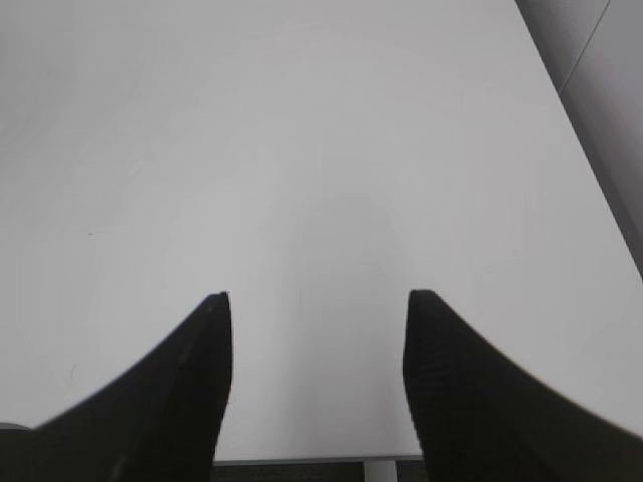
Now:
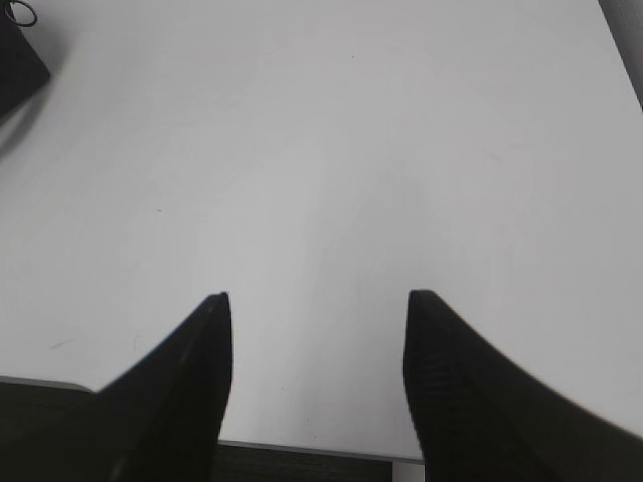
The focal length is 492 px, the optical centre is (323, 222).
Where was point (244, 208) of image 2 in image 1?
[181, 223]
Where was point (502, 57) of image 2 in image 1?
[427, 55]
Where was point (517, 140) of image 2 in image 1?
[447, 134]
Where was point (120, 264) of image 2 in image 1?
[51, 293]
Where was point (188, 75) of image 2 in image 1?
[114, 92]
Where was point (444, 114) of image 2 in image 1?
[376, 115]
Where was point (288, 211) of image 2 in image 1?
[227, 222]
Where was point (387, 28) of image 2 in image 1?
[314, 33]
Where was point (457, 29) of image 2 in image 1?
[383, 31]
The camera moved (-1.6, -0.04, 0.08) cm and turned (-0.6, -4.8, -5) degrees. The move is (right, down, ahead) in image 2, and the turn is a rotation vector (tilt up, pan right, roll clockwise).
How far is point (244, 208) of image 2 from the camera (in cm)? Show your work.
In image 1: (181, 223)
Lens distortion: small
Without the rotation = (181, 223) rotated by (0.6, 4.8, 5) degrees = (225, 208)
Shift in x = 225 − 244 = -19 px
Pixels from centre = 225 − 323 = -98 px
Depth = (focal length × move right − pixels from centre × move ahead) / shift = (492 × (-1.6) − (-98) × 0.08) / (-19) = (-787.2 − (-7.84)) / (-19) = -779.36 / (-19) = 41.0 cm
